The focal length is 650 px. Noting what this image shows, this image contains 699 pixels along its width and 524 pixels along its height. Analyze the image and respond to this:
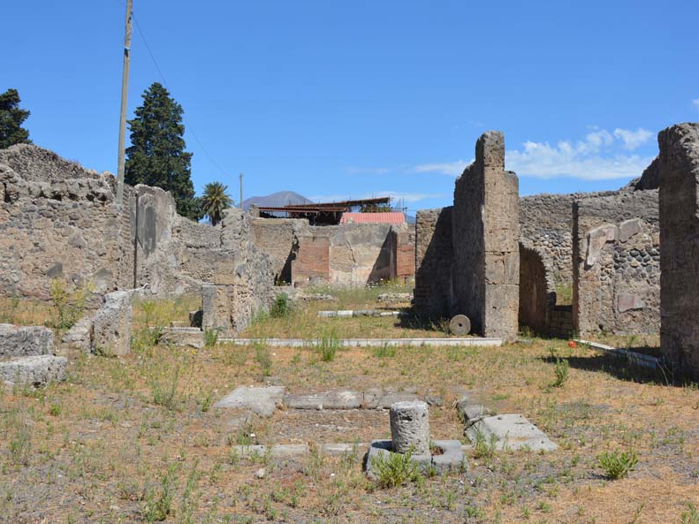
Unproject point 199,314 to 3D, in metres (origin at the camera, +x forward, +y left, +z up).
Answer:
(12.28, 2.79, -0.98)

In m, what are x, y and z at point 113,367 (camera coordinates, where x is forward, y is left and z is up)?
(8.33, 2.96, -1.33)

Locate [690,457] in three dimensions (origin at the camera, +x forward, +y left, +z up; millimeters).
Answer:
(4605, -2503, -1434)

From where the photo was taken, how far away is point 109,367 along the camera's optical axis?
27.3ft

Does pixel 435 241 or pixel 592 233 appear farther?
pixel 435 241

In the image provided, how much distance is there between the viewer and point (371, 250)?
30.2m

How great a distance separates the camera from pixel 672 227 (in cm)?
823

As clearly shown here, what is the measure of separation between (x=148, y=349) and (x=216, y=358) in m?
1.05

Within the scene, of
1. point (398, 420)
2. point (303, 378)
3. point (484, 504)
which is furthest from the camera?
point (303, 378)

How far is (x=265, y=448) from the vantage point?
17.0ft

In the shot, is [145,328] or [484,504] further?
[145,328]

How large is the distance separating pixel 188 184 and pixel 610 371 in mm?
39678

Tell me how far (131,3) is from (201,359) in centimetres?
1575

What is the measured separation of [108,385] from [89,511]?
12.3 ft

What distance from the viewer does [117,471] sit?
446cm

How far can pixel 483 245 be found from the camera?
1177 centimetres

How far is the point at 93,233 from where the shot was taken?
1289 cm

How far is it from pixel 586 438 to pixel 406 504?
2.12m

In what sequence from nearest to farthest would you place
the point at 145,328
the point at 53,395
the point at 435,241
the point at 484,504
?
1. the point at 484,504
2. the point at 53,395
3. the point at 145,328
4. the point at 435,241

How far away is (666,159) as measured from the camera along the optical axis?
856cm

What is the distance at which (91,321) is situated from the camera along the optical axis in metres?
9.51

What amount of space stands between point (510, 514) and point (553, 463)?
3.49 ft
